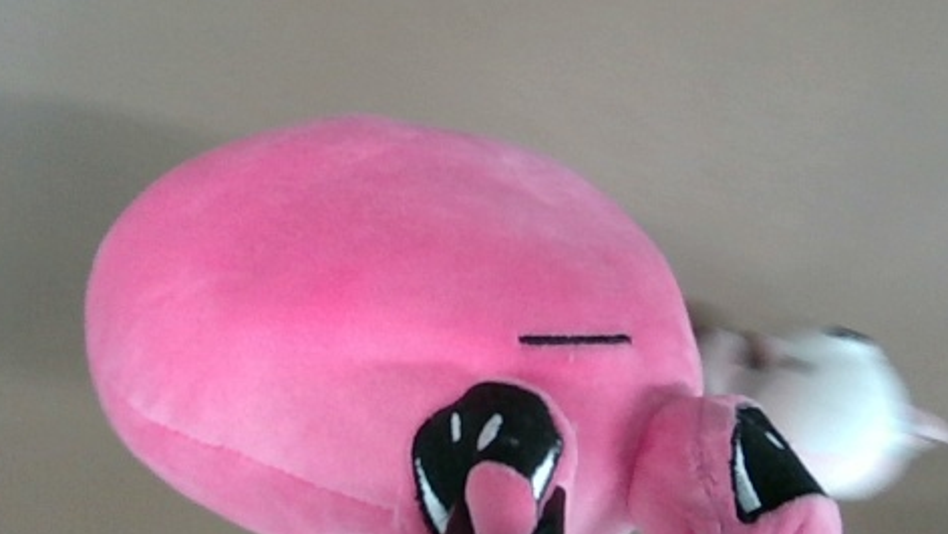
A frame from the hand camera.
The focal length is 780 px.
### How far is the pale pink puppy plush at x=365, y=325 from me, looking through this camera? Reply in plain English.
The estimated depth of the pale pink puppy plush at x=365, y=325 from the camera is 0.174 m.

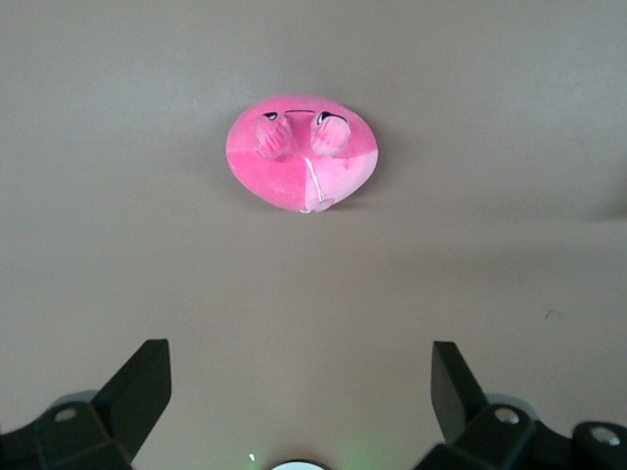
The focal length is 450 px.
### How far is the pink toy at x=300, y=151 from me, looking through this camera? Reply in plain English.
The estimated depth of the pink toy at x=300, y=151 from the camera is 0.501 m.

